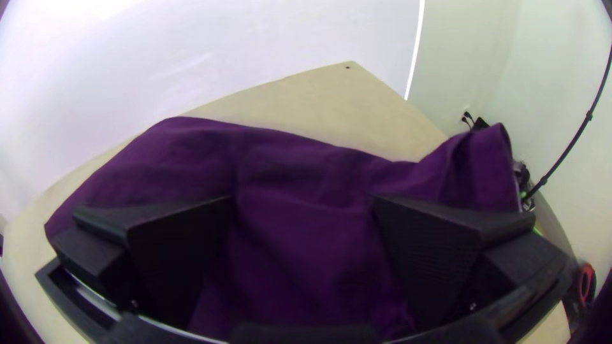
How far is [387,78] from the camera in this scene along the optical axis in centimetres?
54.7

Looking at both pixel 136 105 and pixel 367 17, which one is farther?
pixel 367 17

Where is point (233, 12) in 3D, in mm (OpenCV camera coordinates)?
(-122, -223, 300)

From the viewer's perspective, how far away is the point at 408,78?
1.907 ft

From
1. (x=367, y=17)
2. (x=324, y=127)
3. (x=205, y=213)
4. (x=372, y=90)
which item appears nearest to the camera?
(x=205, y=213)

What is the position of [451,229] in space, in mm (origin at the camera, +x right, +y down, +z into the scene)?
(43, 25, 51)

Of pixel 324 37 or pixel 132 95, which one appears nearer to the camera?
pixel 132 95

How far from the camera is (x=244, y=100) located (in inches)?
10.40

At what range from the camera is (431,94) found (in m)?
0.69

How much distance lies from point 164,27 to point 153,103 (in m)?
0.15

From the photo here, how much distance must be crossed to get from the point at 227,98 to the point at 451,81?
31.83 inches

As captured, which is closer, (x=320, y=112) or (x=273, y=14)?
(x=320, y=112)

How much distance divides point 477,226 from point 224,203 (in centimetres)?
9.7

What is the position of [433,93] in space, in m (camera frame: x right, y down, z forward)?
(0.464, -0.194, 0.690)

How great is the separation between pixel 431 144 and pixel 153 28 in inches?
16.73

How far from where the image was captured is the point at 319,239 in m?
0.11

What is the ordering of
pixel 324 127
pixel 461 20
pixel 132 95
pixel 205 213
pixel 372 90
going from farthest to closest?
pixel 461 20 > pixel 132 95 > pixel 372 90 > pixel 324 127 > pixel 205 213

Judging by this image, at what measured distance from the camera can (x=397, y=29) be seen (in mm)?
443

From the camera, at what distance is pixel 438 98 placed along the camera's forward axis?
2.392ft

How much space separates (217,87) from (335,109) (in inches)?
10.04

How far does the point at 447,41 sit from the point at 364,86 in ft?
1.75

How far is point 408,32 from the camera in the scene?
462 millimetres

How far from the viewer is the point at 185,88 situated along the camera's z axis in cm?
35.1
